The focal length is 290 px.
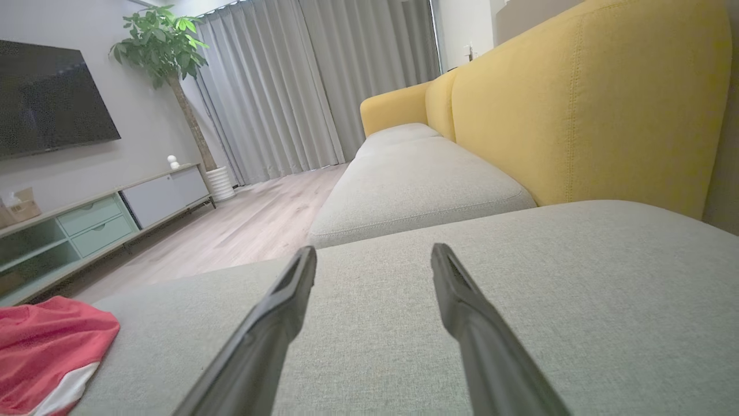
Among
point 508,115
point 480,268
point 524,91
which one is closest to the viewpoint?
point 480,268

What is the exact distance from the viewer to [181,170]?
2619 millimetres

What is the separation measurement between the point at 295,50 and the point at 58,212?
110.53 inches

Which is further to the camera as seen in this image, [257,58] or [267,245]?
[257,58]

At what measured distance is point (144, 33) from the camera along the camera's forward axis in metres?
2.44

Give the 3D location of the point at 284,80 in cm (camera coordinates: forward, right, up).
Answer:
(343.4, -104.1, 182.8)

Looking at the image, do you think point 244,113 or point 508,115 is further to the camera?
point 244,113

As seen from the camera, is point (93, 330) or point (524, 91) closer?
point (93, 330)

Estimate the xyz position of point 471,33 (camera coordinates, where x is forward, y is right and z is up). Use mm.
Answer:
(1909, 696, 1345)

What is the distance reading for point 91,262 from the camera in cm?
179.9

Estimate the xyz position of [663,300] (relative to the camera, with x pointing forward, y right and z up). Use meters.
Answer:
(0.236, 0.255, -0.061)

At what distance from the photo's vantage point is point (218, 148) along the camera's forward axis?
12.296ft

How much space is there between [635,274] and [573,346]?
124 millimetres

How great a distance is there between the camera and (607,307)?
0.24m

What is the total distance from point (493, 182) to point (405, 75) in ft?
10.32

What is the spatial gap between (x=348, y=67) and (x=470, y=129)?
106.65 inches

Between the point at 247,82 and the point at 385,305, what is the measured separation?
157.62 inches

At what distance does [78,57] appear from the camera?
6.761 feet

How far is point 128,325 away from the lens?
412 mm

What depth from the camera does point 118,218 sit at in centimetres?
198.5

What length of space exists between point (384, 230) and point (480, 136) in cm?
65.1

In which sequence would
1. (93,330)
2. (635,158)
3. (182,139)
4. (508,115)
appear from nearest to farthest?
1. (93,330)
2. (635,158)
3. (508,115)
4. (182,139)

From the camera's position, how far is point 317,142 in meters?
3.68
